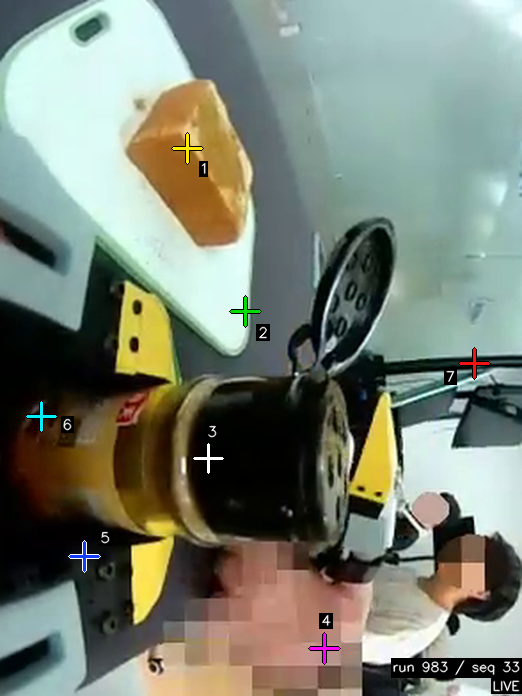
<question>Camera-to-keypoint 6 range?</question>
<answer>Maybe 0.093 metres.</answer>
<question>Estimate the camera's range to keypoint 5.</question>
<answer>Its depth is about 0.064 metres.</answer>
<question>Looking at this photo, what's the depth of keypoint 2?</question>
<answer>Somewhere near 0.345 metres.</answer>
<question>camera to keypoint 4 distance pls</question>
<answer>That's 0.184 metres.</answer>
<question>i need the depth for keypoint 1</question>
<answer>0.186 metres.</answer>
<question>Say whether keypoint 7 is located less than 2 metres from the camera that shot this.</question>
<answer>Yes</answer>
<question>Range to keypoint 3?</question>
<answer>0.068 metres.</answer>
